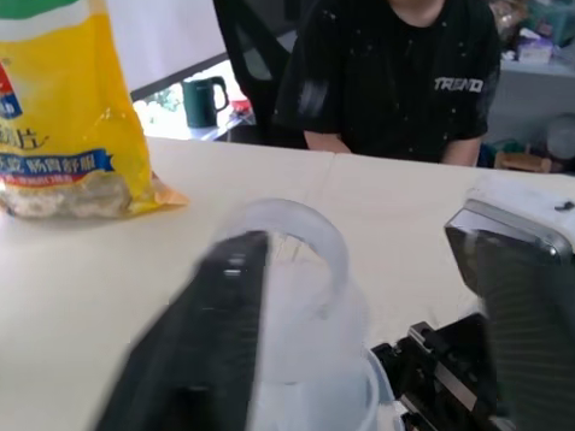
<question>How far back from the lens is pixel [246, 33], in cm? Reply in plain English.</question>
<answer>Looking through the camera, pixel [246, 33] is about 115.6 centimetres away.</answer>
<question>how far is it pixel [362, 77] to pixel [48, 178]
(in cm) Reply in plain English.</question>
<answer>Measured point to point, pixel [362, 77] and pixel [48, 178] are 61.8 centimetres apart.</answer>
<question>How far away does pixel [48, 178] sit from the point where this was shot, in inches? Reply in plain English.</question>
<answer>The camera sees pixel [48, 178] at a depth of 19.2 inches.</answer>
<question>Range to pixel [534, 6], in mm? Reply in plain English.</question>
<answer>From the lens, pixel [534, 6] is about 1367 millimetres away.</answer>
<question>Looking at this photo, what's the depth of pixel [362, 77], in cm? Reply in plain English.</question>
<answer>Looking through the camera, pixel [362, 77] is about 91.4 centimetres away.</answer>
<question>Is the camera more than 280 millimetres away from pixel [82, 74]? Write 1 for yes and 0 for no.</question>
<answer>1</answer>
